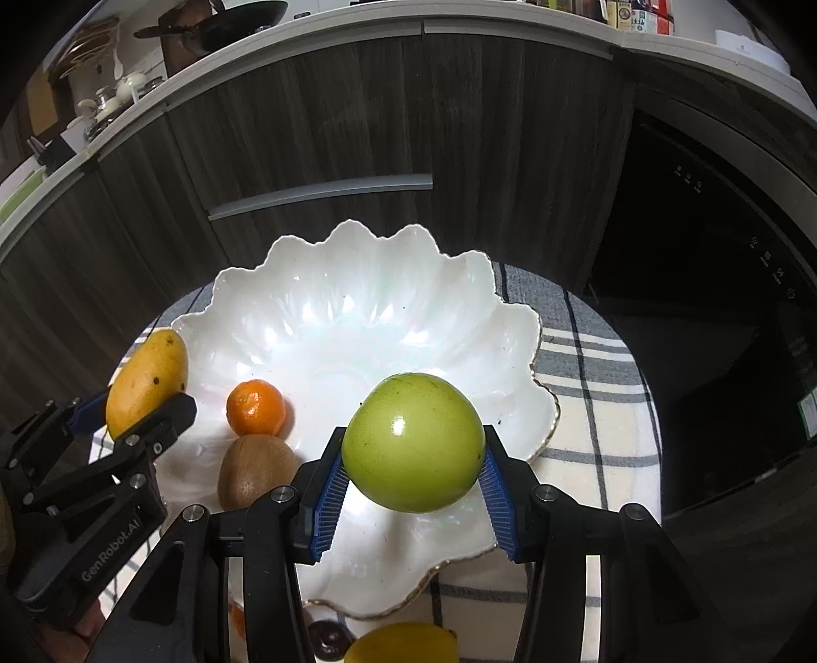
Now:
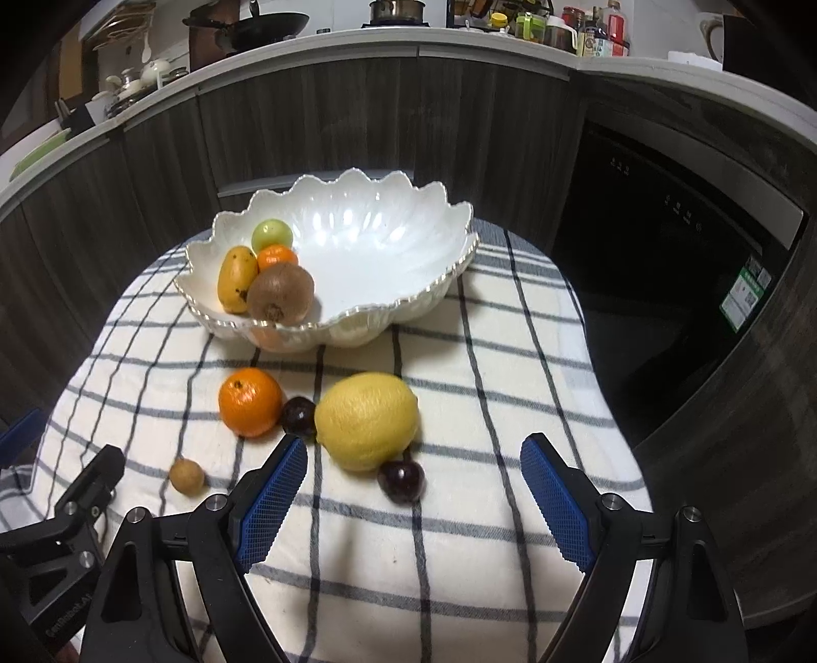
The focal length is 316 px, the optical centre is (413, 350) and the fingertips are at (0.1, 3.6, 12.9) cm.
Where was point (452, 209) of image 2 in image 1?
[505, 307]
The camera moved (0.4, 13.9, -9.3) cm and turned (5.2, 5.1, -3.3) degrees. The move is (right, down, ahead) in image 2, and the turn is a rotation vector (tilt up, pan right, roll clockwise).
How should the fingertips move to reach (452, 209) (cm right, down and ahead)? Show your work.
Match in image 1: (505, 307)
Lens distortion: too large to triangulate
Estimated depth ~ 29.8 cm
Right of the camera ~ 4.1 cm
Down from the camera ~ -14.5 cm
From the fingertips = (right, down, depth) - fingertips = (4.1, -14.5, 29.8) - (0.1, 3.6, 12.9) = (4.0, -18.1, 16.9) cm
If I closed now, would that point be between the fingertips? no
